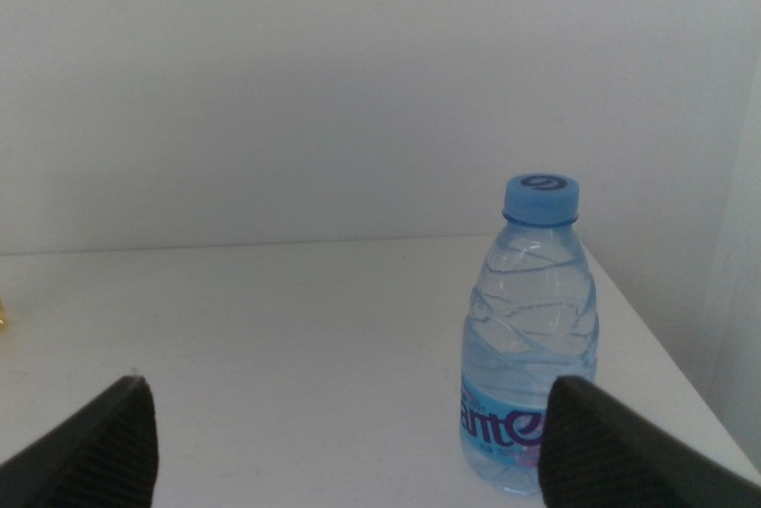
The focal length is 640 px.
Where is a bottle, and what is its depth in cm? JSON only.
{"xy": [530, 329], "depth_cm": 28.9}
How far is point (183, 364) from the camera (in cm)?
45.2
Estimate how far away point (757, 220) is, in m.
0.561
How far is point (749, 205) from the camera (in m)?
0.574
